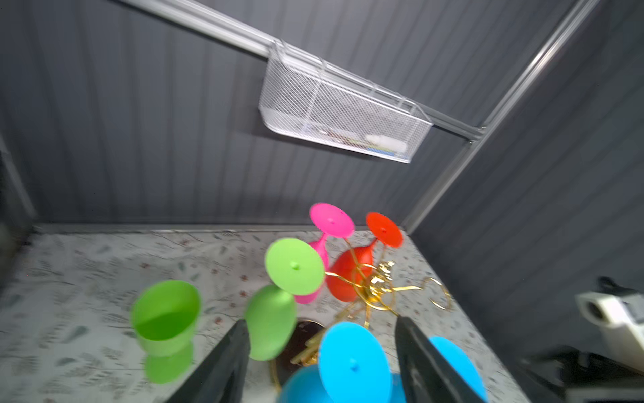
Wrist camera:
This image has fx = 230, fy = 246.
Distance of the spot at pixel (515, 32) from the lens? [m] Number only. 0.611
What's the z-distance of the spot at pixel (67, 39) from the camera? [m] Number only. 0.345
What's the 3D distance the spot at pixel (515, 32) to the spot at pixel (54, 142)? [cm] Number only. 108.7
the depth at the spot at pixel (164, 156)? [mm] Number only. 504
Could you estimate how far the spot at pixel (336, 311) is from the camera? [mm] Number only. 601
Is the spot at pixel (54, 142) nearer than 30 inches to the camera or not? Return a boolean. true
